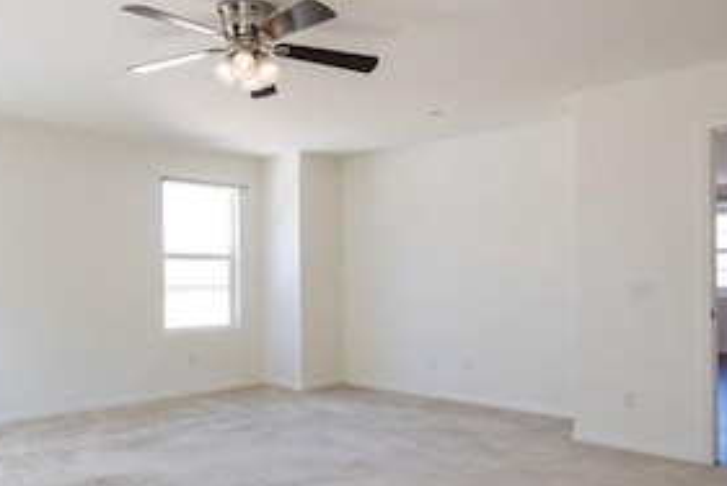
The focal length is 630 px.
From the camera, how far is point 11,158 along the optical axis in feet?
16.9

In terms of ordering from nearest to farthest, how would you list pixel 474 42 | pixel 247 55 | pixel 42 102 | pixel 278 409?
pixel 247 55 → pixel 474 42 → pixel 42 102 → pixel 278 409

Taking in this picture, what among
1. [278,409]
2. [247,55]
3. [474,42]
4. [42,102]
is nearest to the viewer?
[247,55]

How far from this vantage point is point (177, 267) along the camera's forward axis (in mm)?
6382

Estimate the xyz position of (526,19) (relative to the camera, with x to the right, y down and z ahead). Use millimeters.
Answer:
(820, -1128, 3355)

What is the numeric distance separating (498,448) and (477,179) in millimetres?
2637

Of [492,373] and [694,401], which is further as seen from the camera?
[492,373]

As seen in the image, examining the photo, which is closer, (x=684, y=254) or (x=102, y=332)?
(x=684, y=254)

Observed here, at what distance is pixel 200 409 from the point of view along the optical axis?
5526mm

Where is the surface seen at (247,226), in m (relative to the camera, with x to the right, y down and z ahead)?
(-1.31, -0.16, 6.94)

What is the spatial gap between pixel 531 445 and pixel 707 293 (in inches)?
59.3

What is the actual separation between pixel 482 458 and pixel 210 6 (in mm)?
3107

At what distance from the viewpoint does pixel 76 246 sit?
5.54 meters

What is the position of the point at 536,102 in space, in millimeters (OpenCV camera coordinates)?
(1297, -1047, 4945)

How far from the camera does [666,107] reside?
14.1 ft

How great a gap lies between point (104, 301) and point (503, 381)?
3737mm

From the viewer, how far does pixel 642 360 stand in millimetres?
4299

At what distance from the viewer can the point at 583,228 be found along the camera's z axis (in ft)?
15.2

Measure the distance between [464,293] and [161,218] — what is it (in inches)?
120

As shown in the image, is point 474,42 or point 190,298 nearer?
point 474,42

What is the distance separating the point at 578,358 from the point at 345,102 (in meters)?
2.53

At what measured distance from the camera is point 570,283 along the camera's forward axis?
5.37 metres

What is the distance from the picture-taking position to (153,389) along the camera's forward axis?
6006mm
